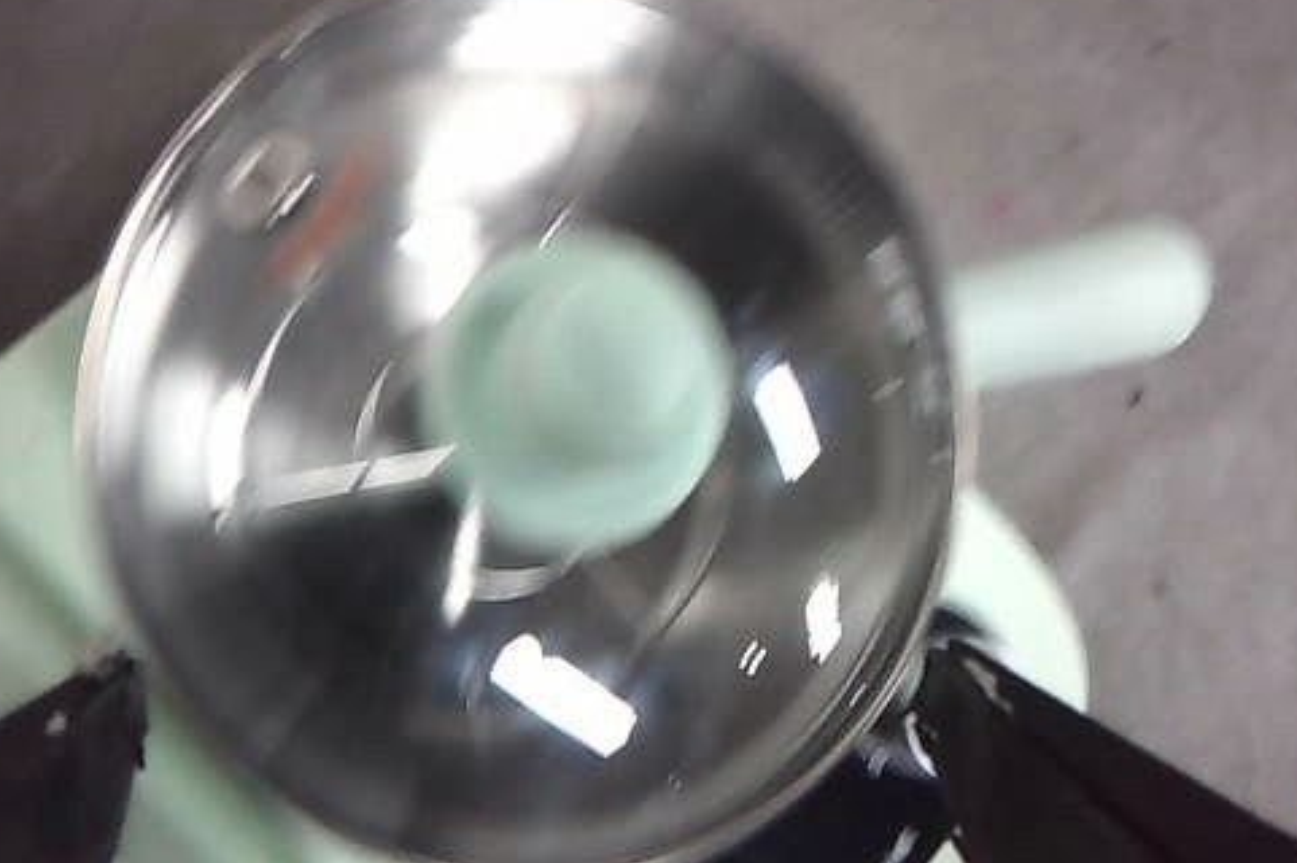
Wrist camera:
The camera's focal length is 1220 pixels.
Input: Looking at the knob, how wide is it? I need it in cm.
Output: 5 cm
